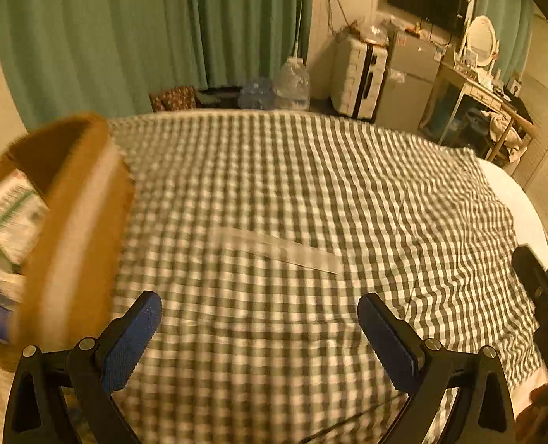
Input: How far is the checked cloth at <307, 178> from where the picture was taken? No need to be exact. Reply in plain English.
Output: About 35 cm.
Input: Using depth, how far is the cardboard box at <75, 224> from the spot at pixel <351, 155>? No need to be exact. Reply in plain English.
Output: Best guess: 41 cm.
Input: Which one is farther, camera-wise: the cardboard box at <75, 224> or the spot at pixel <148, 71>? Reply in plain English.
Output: Farther: the spot at pixel <148, 71>
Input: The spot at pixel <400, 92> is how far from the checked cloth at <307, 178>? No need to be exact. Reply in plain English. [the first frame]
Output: It comes to 151 cm.
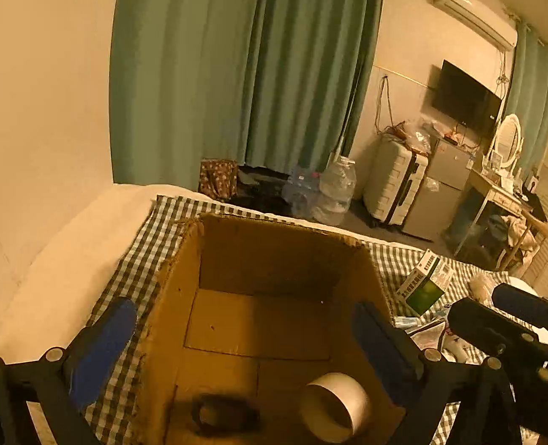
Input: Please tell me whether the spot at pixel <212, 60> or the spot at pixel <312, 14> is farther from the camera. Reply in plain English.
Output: My answer is the spot at pixel <312, 14>.
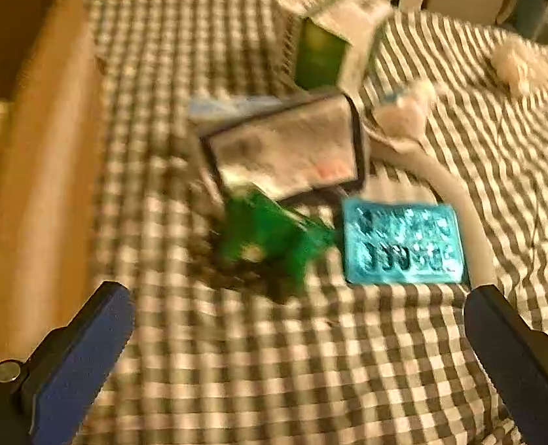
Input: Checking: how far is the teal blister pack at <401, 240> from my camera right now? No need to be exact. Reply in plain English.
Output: 29 cm from the camera.
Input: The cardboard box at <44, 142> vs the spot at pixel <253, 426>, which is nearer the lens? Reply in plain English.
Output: The cardboard box at <44, 142> is closest.
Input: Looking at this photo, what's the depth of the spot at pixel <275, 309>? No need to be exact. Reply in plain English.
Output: It's about 26 cm away.
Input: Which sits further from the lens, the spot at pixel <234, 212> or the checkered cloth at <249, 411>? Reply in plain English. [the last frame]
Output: The spot at pixel <234, 212> is the more distant one.
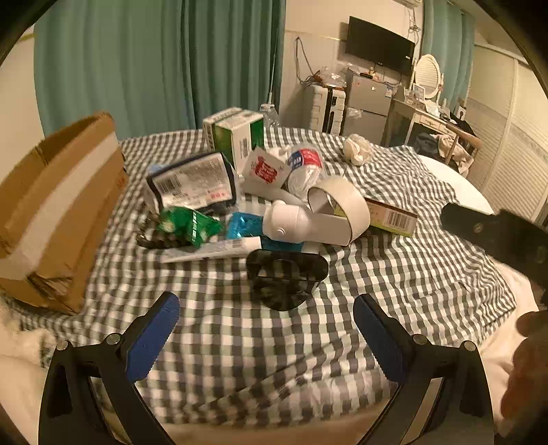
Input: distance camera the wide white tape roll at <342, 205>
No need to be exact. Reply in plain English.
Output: I'd say 20 cm.
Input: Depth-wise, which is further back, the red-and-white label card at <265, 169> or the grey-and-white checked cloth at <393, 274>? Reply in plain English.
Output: It would be the red-and-white label card.
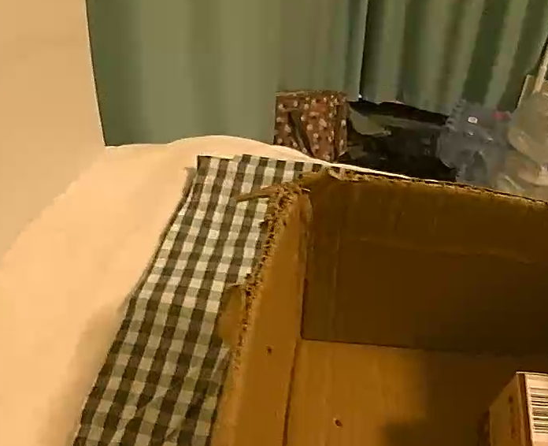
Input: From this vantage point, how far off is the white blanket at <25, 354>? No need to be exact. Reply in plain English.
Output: The white blanket at <25, 354> sits about 33 cm away.
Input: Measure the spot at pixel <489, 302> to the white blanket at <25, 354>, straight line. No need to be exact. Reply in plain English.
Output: Roughly 34 cm in a straight line.
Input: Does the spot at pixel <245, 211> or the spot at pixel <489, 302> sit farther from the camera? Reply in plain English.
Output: The spot at pixel <245, 211> is further.
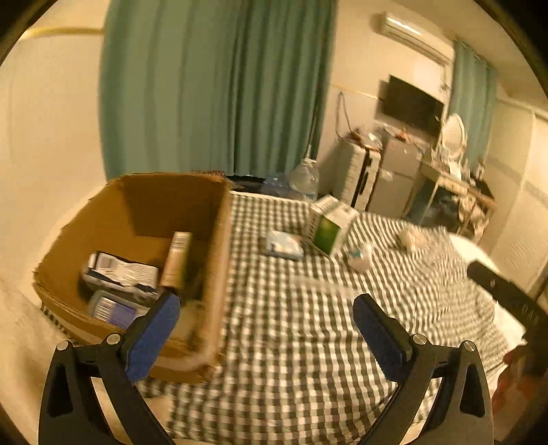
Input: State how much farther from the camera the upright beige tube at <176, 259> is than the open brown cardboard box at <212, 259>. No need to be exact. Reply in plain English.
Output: 7 cm farther.
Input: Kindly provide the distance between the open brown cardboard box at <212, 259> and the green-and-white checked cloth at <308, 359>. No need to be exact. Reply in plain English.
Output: I'd say 19 cm.
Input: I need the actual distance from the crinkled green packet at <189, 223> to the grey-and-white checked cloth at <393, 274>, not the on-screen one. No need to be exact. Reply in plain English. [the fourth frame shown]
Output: Somewhere around 25 cm.
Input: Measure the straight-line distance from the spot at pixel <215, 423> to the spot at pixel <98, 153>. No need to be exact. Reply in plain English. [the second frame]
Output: My estimate is 52 cm.
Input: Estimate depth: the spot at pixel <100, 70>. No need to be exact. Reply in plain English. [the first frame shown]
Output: It's about 63 cm away.
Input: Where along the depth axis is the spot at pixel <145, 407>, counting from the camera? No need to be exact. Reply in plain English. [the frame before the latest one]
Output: Approximately 30 cm.
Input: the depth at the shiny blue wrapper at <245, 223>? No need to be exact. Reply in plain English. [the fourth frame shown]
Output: Maybe 27 cm.
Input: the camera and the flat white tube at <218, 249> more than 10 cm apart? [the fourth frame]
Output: Yes
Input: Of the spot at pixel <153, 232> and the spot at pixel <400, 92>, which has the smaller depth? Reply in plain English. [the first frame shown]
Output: The spot at pixel <153, 232>, by the look of it.
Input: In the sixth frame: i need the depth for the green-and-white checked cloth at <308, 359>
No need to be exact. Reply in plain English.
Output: I'd estimate 26 cm.
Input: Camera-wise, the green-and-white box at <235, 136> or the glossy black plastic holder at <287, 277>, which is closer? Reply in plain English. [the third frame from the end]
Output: The glossy black plastic holder is closer to the camera.
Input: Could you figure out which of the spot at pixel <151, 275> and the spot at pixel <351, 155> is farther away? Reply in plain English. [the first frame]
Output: The spot at pixel <351, 155>.
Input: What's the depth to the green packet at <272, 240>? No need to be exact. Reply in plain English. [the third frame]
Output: About 25 cm.
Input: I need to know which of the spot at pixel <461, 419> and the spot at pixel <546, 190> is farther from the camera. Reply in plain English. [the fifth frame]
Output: The spot at pixel <546, 190> is more distant.
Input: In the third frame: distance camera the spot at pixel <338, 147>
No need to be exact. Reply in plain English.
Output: The spot at pixel <338, 147> sits about 29 cm away.
